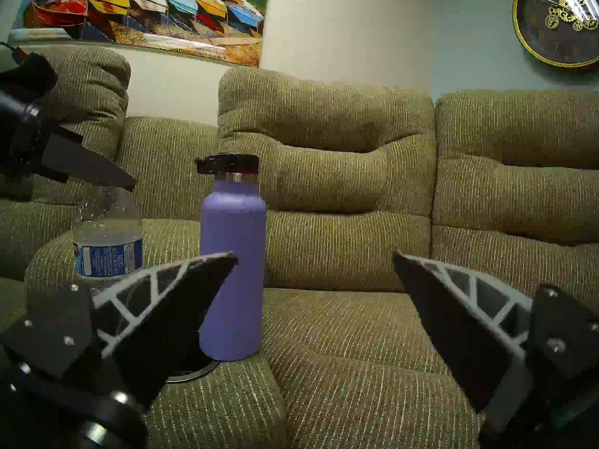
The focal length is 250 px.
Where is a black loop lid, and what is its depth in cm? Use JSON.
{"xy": [219, 163], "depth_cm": 26.0}
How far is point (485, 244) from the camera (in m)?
0.605
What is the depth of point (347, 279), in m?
0.646
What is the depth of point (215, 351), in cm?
25.1
